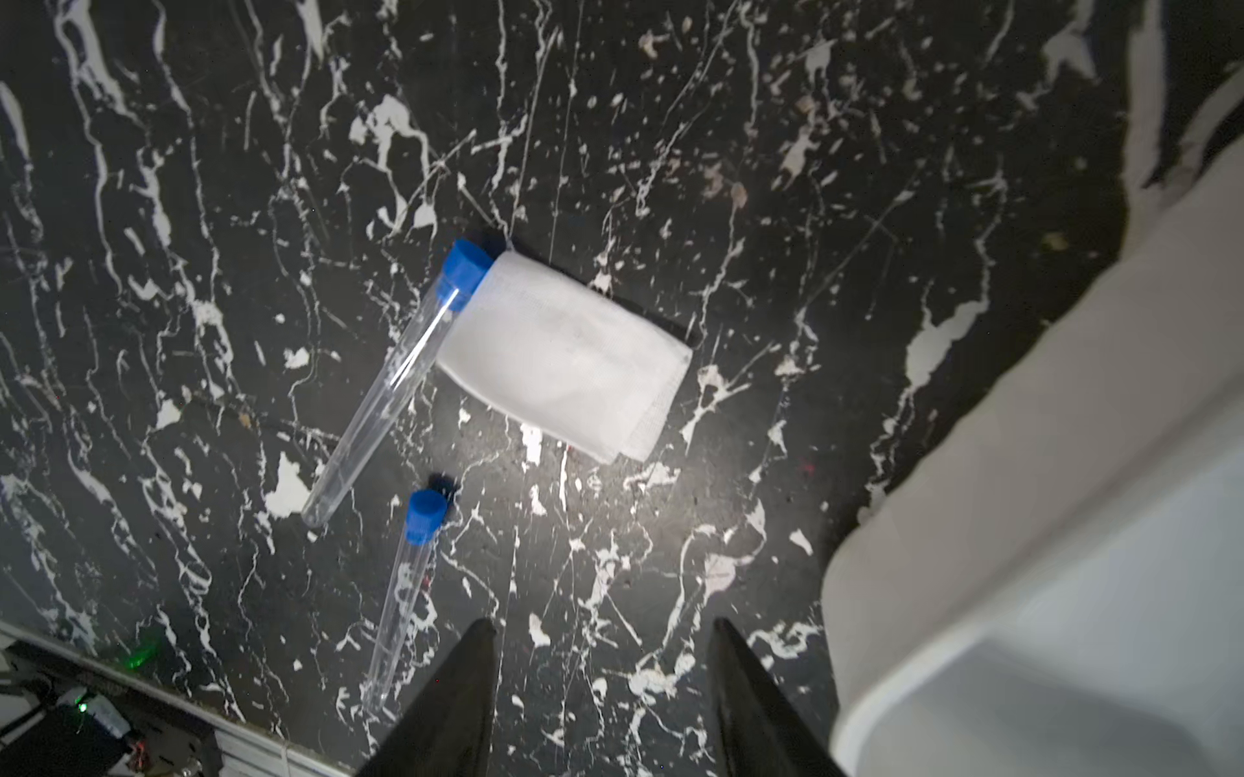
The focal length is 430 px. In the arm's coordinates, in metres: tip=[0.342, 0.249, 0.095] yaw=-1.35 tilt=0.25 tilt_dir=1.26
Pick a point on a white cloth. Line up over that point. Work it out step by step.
White cloth: pixel (551, 354)
Spot straight below the gripper: (652, 458)
Gap right in the picture ≈ -0.037 m
Gap up in the picture ≈ 0.039 m
Picture right, in the arm's axes = (cos(yaw), sin(yaw)) = (cos(-1.35), sin(-1.35)) = (0.219, -0.976)
Picture up, in the arm's axes = (-sin(yaw), cos(yaw)) = (0.976, 0.219)
Move = gap right × picture right + gap up × picture up = -0.037 × (0.219, -0.976) + 0.039 × (0.976, 0.219) = (0.030, 0.045) m
Target = tip + move = (0.342, 0.249) + (0.030, 0.045) = (0.372, 0.294) m
Distance to move = √(0.030² + 0.045²) = 0.054 m
Already lined up (within 0.02 m)? 0.054 ≥ 0.02, so no
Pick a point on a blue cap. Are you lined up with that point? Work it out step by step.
Blue cap: pixel (468, 263)
Spot straight below the gripper: (652, 458)
Gap right in the picture ≈ -0.062 m
Gap up in the picture ≈ 0.069 m
Picture right, in the arm's axes = (cos(yaw), sin(yaw)) = (cos(-1.35), sin(-1.35)) = (0.219, -0.976)
Picture up, in the arm's axes = (-sin(yaw), cos(yaw)) = (0.976, 0.219)
Move = gap right × picture right + gap up × picture up = -0.062 × (0.219, -0.976) + 0.069 × (0.976, 0.219) = (0.054, 0.076) m
Target = tip + move = (0.342, 0.249) + (0.054, 0.076) = (0.396, 0.325) m
Distance to move = √(0.054² + 0.076²) = 0.093 m
Lined up (within 0.02 m)? 0.093 ≥ 0.02, so no
